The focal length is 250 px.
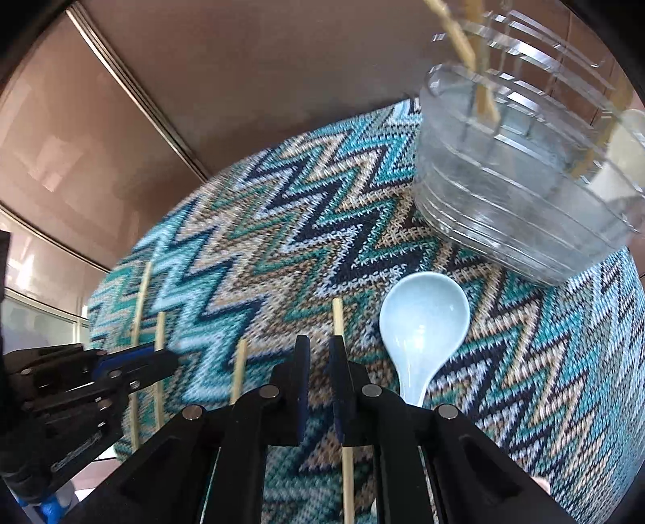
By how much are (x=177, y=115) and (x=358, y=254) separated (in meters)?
0.21

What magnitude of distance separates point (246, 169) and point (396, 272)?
0.15 metres

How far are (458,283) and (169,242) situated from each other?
0.22 metres

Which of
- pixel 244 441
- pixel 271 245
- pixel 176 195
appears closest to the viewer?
pixel 244 441

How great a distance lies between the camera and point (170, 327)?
0.16m

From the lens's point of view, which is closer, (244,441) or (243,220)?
(244,441)

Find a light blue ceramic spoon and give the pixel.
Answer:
(423, 323)

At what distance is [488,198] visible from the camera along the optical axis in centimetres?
9.8

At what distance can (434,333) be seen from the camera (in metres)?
0.12

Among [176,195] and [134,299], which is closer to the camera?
[134,299]

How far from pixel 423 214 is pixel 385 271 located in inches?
1.86

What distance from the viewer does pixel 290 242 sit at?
16.2 cm

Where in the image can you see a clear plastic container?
(504, 181)

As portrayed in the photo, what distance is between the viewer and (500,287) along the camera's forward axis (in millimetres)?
127

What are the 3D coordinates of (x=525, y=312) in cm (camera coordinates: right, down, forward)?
(13.3, 2.1, 11.8)

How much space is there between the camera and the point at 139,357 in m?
0.11

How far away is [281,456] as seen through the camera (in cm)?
11.9

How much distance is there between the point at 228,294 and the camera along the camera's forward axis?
158mm

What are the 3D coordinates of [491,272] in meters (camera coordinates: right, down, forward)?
(0.110, -0.005, 0.131)
